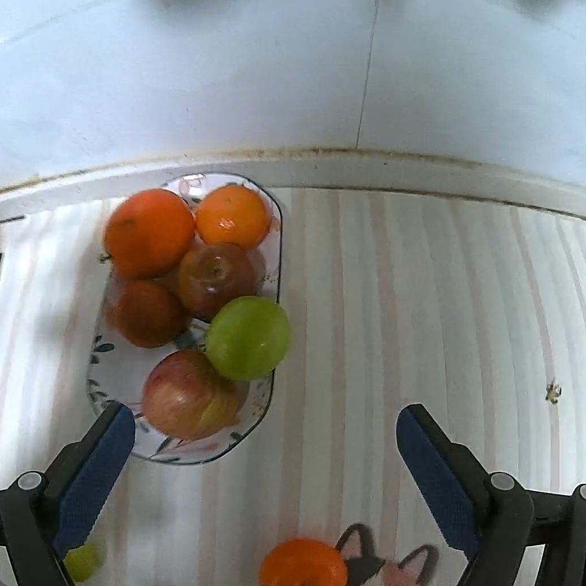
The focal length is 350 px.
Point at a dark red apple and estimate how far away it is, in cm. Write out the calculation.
Pixel: (216, 278)
Edges: (179, 296), (247, 257)
Apparent size = √((247 - 179)² + (296 - 257)²) = 78 px
True size ≈ 6.1 cm
Distance from the camera = focal length · true size / apparent size = 350 · 6.1 / 78 = 27.4 cm
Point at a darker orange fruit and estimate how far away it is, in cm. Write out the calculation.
Pixel: (147, 312)
Edges: (124, 337), (169, 291)
Apparent size = √((169 - 124)² + (337 - 291)²) = 64 px
True size ≈ 5.2 cm
Distance from the camera = focal length · true size / apparent size = 350 · 5.2 / 64 = 28.4 cm
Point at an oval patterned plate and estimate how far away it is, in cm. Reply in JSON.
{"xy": [103, 374], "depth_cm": 27.7}
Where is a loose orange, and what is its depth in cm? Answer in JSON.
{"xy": [303, 576], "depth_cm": 18.8}
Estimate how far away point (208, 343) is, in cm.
23.3
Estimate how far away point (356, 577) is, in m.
0.219
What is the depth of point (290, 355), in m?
0.295
